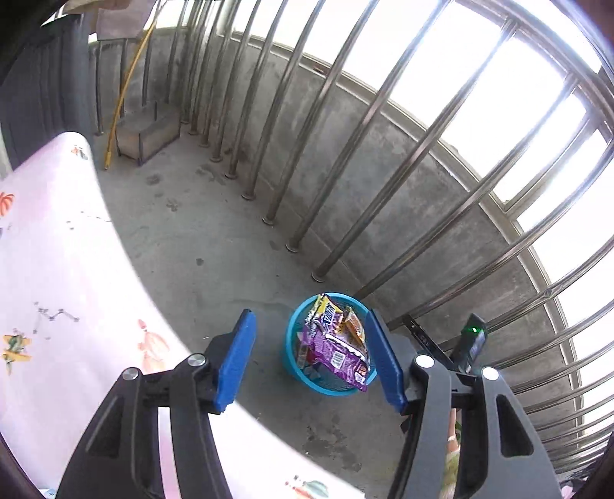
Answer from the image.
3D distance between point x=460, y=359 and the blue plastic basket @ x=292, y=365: 0.309 m
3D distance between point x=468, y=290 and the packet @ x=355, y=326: 0.365 m
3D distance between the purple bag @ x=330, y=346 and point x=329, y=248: 0.492 m
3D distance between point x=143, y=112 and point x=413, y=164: 1.198 m
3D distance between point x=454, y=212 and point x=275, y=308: 0.549 m
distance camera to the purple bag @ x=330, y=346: 0.455 m
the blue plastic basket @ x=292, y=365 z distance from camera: 0.433 m
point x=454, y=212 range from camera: 0.408 m
